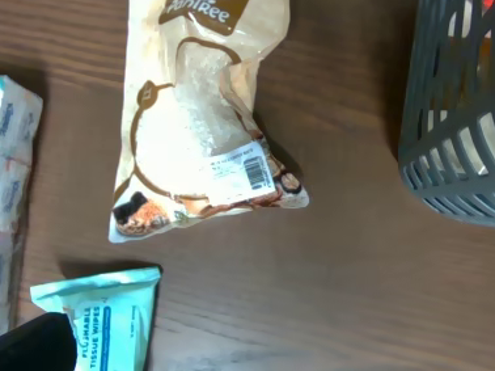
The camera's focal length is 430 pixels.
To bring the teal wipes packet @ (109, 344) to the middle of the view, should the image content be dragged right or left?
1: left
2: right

2

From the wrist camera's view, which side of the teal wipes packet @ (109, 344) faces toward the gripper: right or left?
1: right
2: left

1

